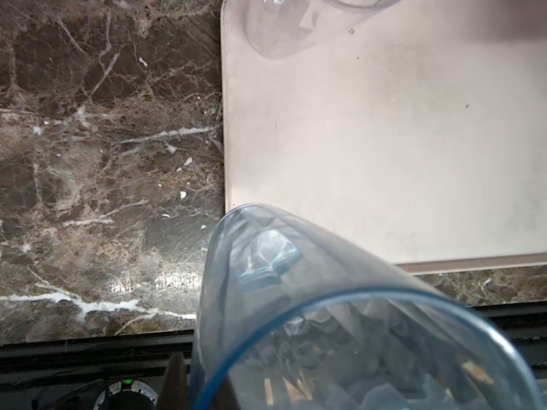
Say the depth of the surface at (166, 313). A rough figure will do.
0.31 metres
Say the depth of the surface at (194, 183). A rough figure will do.
0.30 metres
Say the depth of the surface at (512, 307). A rough figure will do.
0.44 metres
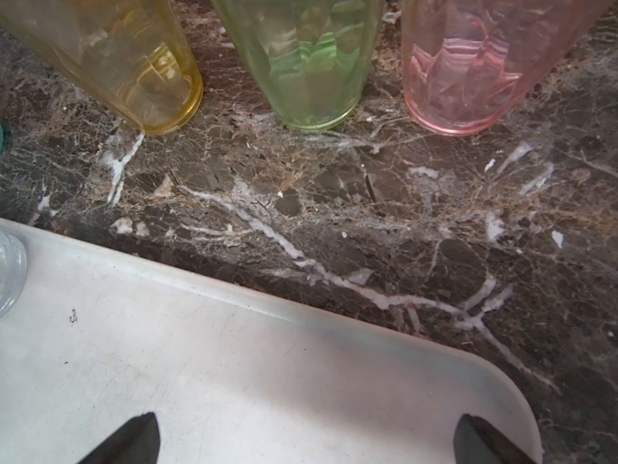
Say the depth of the surface at (184, 448). A rough figure will do.
0.15 metres
Say the depth of the surface at (566, 306). A rough figure will do.
0.15 metres
Say the depth of the surface at (544, 108). A rough figure will do.
0.19 metres
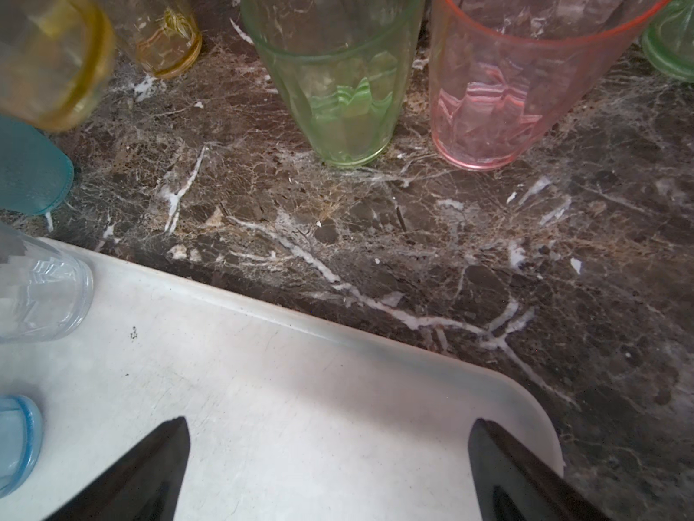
Say the depth of the surface at (668, 490). A rough figure will do.
0.14 metres
Say the depth of the surface at (137, 179). A rough figure will do.
0.23 metres
Say the depth of the surface at (606, 161). A rough figure will do.
0.19 metres
